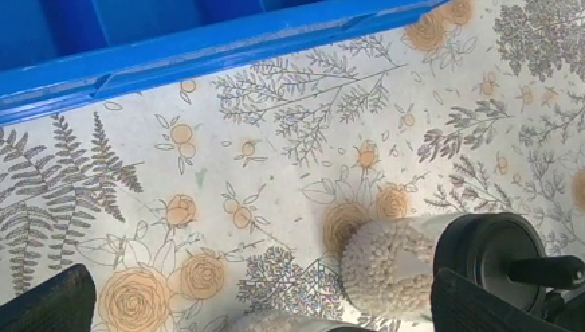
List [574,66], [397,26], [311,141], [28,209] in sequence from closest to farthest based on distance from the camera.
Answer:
[28,209]
[311,141]
[397,26]
[574,66]

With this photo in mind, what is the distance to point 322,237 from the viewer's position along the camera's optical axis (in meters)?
0.373

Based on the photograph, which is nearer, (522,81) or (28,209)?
(28,209)

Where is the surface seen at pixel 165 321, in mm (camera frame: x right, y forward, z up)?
(-71, 314, -87)

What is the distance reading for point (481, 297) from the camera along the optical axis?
12.0 cm

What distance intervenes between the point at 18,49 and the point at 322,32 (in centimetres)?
17.5

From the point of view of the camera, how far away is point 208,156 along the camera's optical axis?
1.117 feet

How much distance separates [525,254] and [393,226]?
0.259ft

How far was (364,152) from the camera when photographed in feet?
1.308

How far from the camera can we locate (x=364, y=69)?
40.8 centimetres

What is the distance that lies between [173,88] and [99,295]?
0.405 ft

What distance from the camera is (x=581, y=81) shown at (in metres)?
0.534

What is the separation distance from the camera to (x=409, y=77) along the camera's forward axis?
42.8 centimetres

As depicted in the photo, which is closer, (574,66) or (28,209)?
(28,209)

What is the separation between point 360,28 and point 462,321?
285 mm

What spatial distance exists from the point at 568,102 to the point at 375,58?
0.702 ft

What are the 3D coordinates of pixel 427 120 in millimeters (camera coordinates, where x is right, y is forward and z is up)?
(99, 432, 33)

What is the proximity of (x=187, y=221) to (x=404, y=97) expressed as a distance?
18.8cm

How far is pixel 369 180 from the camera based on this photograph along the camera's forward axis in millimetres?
397

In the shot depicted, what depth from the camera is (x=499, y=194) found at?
1.513ft

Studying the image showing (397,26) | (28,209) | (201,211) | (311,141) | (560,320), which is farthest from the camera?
(560,320)

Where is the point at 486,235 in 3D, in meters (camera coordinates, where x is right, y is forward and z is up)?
(0.098, 0.293, -0.036)
